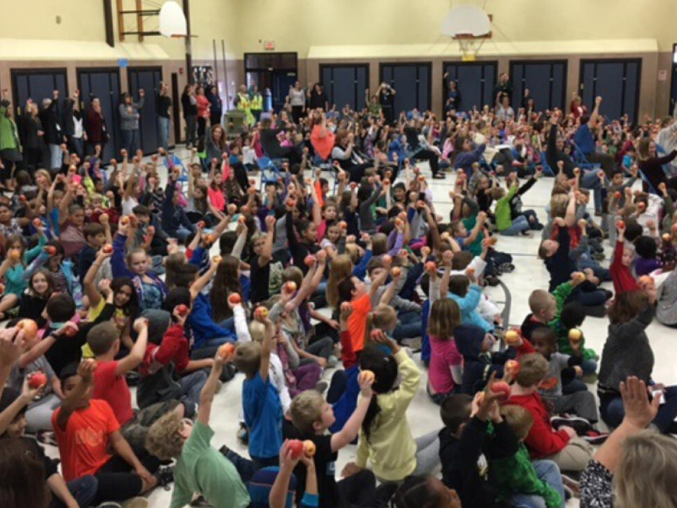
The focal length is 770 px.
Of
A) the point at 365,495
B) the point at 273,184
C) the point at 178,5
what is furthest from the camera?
the point at 178,5

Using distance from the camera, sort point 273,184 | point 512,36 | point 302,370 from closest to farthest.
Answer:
1. point 302,370
2. point 273,184
3. point 512,36

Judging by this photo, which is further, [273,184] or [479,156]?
[479,156]

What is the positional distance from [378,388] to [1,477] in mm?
2242

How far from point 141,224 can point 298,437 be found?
5.75 meters

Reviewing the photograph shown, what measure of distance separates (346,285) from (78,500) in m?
2.48

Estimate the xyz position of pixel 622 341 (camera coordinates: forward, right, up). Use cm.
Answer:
(520, 191, -59)

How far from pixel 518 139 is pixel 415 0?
1051cm

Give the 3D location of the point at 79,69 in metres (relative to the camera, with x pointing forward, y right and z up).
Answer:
(17.41, -5.84, 4.16)

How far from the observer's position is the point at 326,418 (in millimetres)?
3656

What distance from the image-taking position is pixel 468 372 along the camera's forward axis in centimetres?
522

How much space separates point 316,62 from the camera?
85.3ft

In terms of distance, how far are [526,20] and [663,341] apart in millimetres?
19450

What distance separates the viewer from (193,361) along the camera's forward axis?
573 cm

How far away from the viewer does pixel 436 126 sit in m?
20.2

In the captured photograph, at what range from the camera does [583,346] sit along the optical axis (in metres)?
5.97

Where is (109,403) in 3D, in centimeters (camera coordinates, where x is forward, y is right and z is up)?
(462, -137, -89)

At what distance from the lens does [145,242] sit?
828 centimetres

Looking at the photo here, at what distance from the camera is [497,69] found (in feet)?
81.2

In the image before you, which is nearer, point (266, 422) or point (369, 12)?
point (266, 422)

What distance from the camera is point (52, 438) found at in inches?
202

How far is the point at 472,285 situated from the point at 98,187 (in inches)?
283

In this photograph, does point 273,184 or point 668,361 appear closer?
point 668,361
